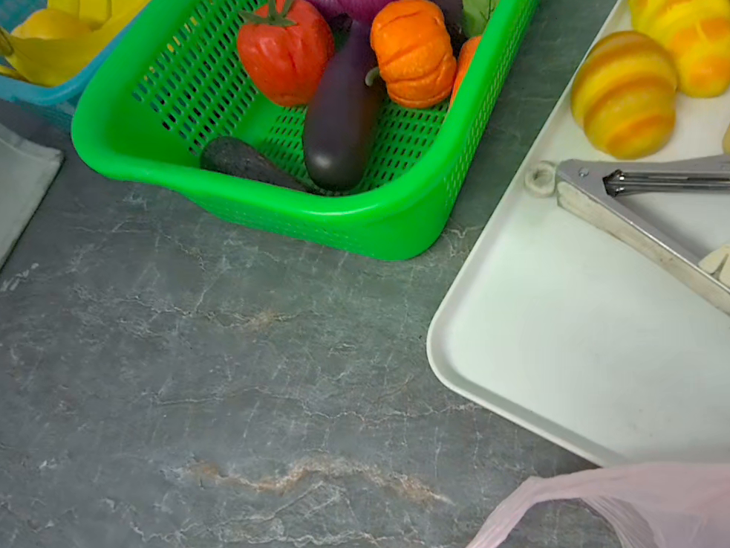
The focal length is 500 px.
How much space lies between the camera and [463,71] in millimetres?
370

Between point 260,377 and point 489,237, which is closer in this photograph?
point 489,237

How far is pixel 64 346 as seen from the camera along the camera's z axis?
1.465 ft

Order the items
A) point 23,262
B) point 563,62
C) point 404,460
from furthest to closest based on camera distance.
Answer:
point 23,262, point 563,62, point 404,460

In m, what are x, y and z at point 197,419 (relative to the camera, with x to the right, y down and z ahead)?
(-0.106, 0.092, 0.357)

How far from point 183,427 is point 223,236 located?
149mm

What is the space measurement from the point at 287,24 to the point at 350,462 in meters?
0.309

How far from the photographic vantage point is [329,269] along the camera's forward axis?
0.380 meters

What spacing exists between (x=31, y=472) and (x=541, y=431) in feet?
1.154

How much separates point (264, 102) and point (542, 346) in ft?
1.066

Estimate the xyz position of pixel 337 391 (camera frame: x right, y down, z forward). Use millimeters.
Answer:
(-15, 70, 324)

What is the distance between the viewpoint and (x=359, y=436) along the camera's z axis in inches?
11.87

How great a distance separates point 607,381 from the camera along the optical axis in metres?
0.250

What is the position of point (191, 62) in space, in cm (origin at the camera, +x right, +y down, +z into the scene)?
(-12.4, -14.8, 43.4)

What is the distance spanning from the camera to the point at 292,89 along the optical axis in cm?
42.9

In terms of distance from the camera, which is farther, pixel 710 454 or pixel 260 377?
pixel 260 377

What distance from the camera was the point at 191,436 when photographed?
35.3 centimetres

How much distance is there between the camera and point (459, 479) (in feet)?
0.861

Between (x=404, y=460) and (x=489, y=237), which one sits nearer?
(x=404, y=460)

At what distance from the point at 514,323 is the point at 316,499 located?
0.494 feet

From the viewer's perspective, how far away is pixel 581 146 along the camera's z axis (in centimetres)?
33.3

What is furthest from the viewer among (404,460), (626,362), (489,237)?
(489,237)

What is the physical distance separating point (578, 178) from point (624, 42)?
98mm
